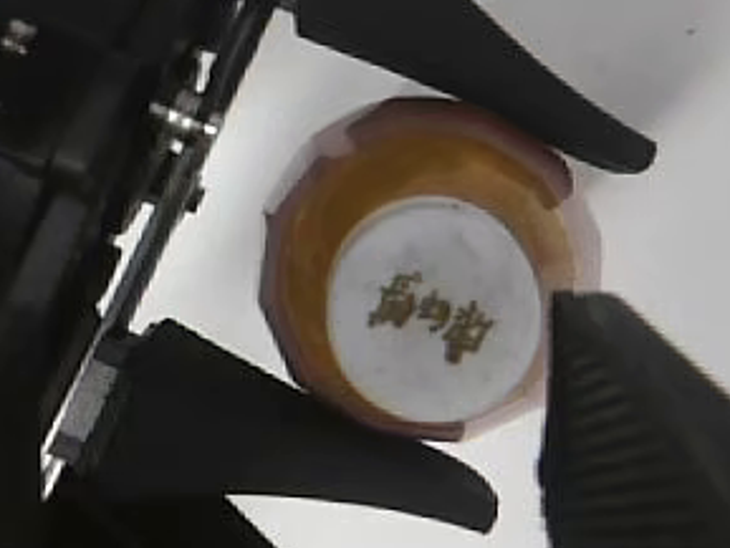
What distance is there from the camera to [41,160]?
17.3cm

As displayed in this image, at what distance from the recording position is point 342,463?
0.681ft

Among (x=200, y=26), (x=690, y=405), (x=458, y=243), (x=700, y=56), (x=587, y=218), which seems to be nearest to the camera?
(x=690, y=405)

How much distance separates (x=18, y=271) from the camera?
19.1cm

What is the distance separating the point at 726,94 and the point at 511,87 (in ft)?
0.583

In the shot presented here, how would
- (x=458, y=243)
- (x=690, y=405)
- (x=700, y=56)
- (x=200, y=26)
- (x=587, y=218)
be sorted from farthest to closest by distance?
(x=700, y=56) → (x=587, y=218) → (x=200, y=26) → (x=458, y=243) → (x=690, y=405)

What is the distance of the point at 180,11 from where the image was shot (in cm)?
18.8

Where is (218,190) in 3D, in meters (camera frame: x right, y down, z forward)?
(-0.046, -0.026, 0.385)

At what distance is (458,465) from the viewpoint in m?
0.217

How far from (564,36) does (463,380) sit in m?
0.226

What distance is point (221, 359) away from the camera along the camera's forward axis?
209mm

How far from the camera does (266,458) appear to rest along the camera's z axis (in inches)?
8.02

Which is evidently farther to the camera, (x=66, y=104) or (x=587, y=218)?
(x=587, y=218)

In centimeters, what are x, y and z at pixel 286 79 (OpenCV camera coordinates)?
(-2.4, -6.0, 37.8)

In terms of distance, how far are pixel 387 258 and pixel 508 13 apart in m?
0.223

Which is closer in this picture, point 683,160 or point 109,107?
point 109,107

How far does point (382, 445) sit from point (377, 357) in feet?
0.162

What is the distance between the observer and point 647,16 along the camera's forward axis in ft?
1.201

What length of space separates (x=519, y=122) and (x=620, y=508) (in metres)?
0.124

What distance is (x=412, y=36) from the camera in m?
0.206

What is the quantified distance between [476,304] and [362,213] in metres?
0.042

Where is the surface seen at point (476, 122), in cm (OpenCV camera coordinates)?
(1.9, -2.6, 21.2)

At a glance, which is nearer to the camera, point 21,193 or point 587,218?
point 21,193
